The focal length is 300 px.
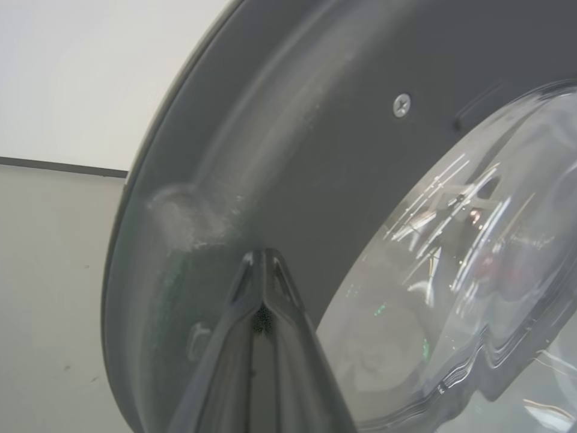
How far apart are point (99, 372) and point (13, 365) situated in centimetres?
15.2

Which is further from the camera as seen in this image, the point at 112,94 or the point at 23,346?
the point at 112,94

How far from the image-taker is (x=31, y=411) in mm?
426

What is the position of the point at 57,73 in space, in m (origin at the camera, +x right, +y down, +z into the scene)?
(-0.584, -0.363, 0.665)

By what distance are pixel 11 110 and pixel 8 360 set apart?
0.659m

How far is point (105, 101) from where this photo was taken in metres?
0.714

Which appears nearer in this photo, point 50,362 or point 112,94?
point 50,362

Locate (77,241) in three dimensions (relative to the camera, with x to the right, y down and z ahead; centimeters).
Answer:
(-52.4, 6.3, 67.9)

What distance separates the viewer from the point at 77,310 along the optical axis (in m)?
0.559

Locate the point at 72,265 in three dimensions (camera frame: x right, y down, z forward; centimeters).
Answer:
(-49.7, 11.4, 62.7)

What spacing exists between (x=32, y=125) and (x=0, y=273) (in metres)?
0.422

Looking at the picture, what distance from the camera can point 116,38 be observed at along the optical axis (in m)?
0.634

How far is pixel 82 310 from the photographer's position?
562 millimetres

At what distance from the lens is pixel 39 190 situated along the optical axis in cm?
78.9

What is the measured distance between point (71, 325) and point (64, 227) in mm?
301

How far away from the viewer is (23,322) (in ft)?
1.688

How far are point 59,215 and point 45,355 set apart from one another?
1.308ft

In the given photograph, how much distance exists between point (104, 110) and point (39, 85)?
17.5cm

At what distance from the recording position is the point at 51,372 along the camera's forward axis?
0.473 meters

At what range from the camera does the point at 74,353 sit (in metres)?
0.502
